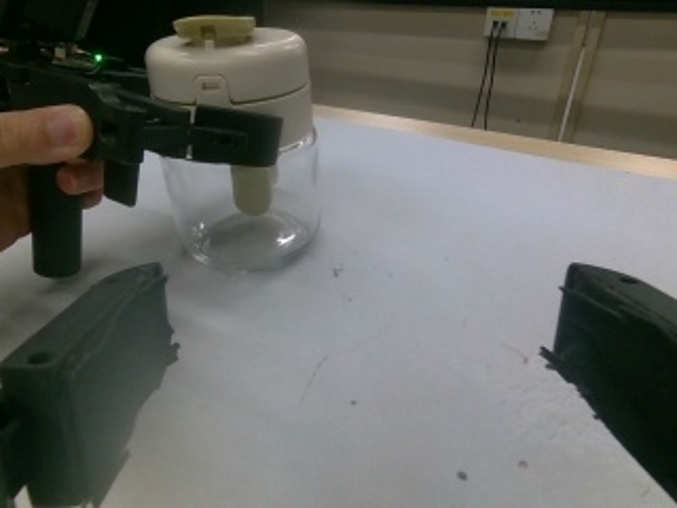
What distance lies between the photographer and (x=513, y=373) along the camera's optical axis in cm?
19.5

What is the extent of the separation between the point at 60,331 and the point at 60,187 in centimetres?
17.1

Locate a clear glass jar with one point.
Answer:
(199,208)

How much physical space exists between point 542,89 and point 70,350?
152.5cm

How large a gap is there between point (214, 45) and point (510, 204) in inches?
8.51

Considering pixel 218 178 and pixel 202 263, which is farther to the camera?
pixel 202 263

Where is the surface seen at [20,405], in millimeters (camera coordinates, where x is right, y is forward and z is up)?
(-43, 59, -20)

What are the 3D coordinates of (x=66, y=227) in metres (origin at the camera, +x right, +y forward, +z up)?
(-0.134, 0.219, 0.013)

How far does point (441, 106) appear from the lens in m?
1.50

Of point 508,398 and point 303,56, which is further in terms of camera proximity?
point 303,56

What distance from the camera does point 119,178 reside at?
0.699 ft

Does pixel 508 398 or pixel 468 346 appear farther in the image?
pixel 468 346

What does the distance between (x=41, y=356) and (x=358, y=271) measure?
0.20 metres

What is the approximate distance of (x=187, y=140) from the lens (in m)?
0.18

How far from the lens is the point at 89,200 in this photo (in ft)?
0.74

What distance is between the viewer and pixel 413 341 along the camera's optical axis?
0.21m

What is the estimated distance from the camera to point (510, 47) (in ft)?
4.38

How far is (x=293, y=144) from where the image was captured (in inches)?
8.80
